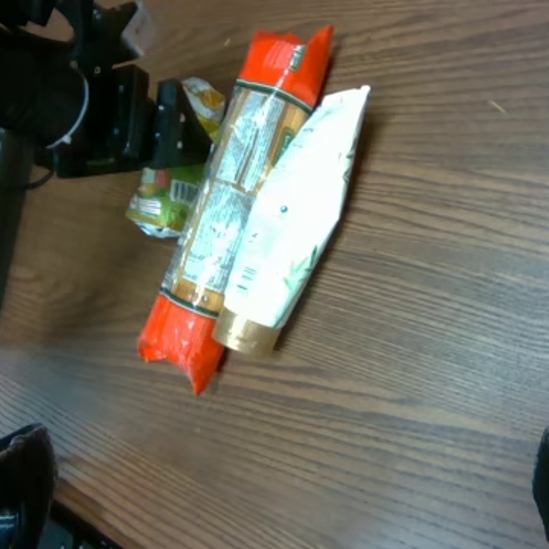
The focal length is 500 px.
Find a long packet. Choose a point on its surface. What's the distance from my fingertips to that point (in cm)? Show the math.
Where the fingertips would meet: pixel (291, 453), depth ≈ 9.5 cm
Long packet: pixel (282, 77), depth ≈ 38.5 cm
Forward = object depth - fingertip depth = 38.5 - 9.5 = 29.0 cm
Right of the fingertips ≈ -0.8 cm
Down from the fingertips ≈ -18.7 cm
Straight-line distance = √(forward² + right² + down²) = √(29.0² + (-0.8)² + (-18.7)²) = 34.5 cm
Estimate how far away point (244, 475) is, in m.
0.389
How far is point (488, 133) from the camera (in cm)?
34.5
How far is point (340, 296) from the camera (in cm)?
37.6
